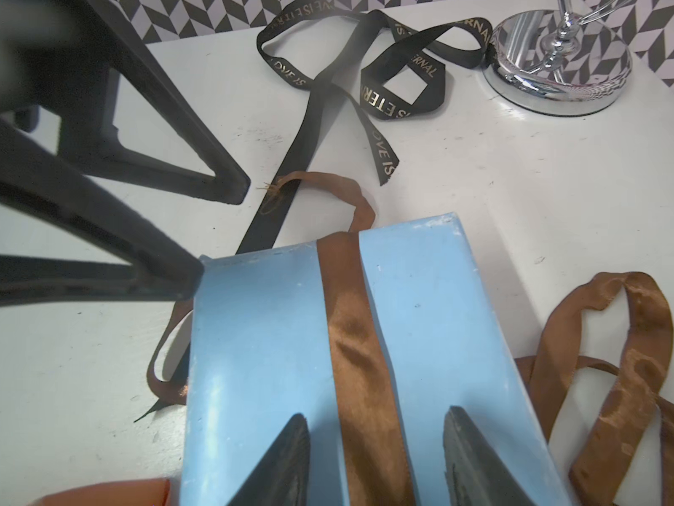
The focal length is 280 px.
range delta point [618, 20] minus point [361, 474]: 23.1 cm
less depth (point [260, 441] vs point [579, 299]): point [260, 441]
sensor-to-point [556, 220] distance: 23.4 cm
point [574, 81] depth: 30.2 cm
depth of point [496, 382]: 10.0 cm
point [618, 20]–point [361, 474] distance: 52.0 cm
